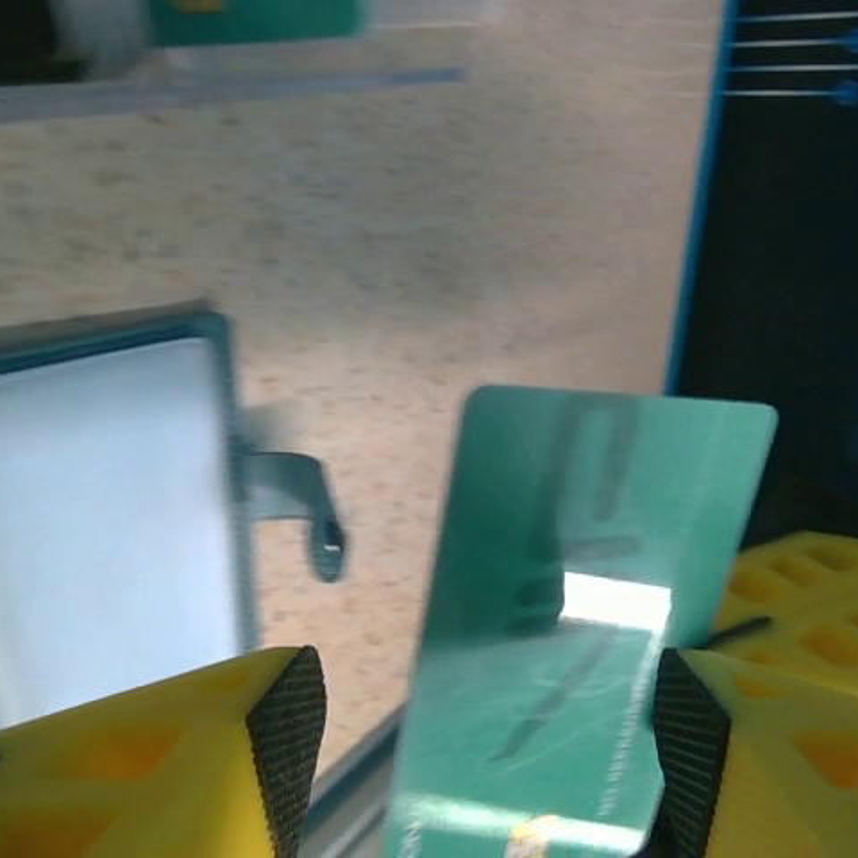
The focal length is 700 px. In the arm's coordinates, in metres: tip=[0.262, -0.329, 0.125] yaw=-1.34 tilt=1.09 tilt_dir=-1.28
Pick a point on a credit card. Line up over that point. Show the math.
Credit card: at (596, 519)
Going straight down, the gripper lands at: (416, 654)
Gap right in the image ≈ 0.019 m
Gap up in the image ≈ 0.017 m
Image right, in the arm's axes = (cos(yaw), sin(yaw)) = (cos(-1.34), sin(-1.34)) = (0.229, -0.973)
Image up, in the arm's axes = (-sin(yaw), cos(yaw)) = (0.973, 0.229)
Move = gap right × image right + gap up × image up = 0.019 × (0.229, -0.973) + 0.017 × (0.973, 0.229) = (0.021, -0.015) m
Target = tip + move = (0.262, -0.329) + (0.021, -0.015) = (0.283, -0.344) m
Distance to move = √(0.021² + (-0.015)²) = 0.026 m
Lined up already (within 0.02 m)? 0.026 ≥ 0.02, so no
